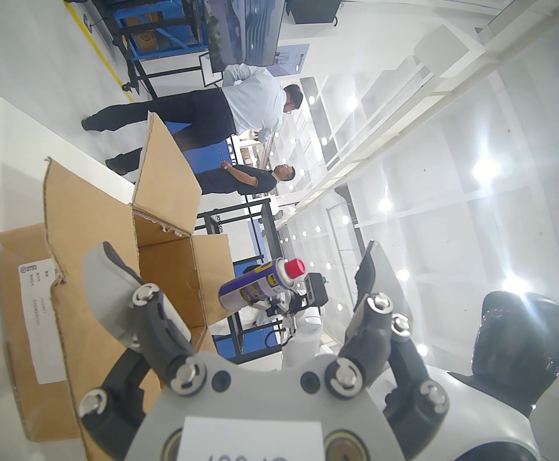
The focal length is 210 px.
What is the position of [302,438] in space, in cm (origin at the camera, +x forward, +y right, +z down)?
(4.8, 0.9, 5.0)

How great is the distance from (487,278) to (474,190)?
1.334 m

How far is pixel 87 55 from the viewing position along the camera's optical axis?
147.5 centimetres

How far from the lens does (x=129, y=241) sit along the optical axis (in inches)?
8.36

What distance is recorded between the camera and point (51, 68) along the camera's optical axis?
1.086 meters

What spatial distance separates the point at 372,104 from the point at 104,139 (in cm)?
463.8

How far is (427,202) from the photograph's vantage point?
3706 millimetres

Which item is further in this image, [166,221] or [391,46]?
[391,46]

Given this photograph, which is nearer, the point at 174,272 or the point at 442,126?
the point at 174,272

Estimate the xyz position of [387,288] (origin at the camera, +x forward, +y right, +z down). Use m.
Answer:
(0.092, 0.054, 0.024)

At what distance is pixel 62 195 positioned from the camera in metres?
0.147

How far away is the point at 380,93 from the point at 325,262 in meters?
4.571

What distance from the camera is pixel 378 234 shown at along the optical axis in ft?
16.068

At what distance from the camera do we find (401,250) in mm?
4397

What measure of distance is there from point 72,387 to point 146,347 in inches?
3.83

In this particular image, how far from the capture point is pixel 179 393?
0.056 metres

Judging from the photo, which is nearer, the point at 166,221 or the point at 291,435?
the point at 291,435
